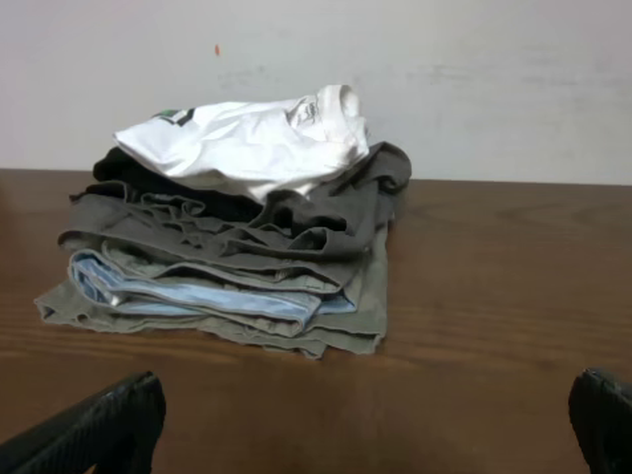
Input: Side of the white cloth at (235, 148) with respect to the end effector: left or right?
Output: left
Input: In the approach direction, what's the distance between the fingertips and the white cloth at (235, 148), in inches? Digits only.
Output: 11.7
